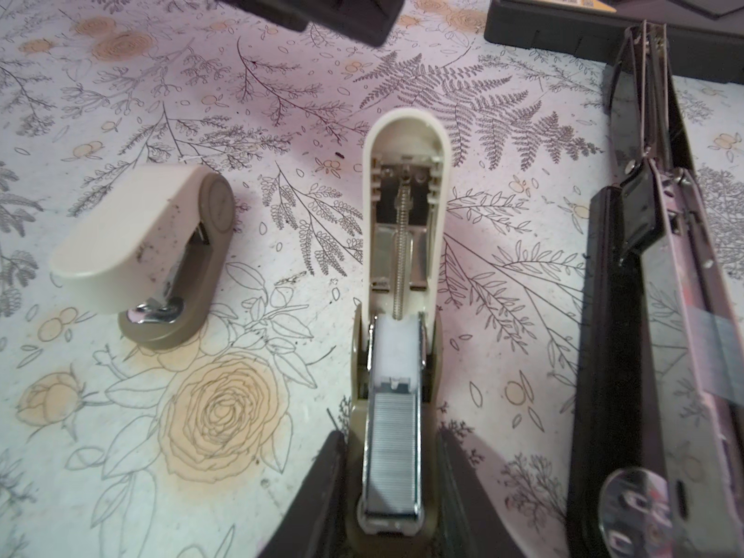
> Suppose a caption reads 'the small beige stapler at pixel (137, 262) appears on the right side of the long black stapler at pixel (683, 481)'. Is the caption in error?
Yes
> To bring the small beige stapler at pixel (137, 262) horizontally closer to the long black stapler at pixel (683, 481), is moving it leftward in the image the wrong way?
Yes
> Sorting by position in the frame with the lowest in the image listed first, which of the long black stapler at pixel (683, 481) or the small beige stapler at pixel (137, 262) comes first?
The long black stapler
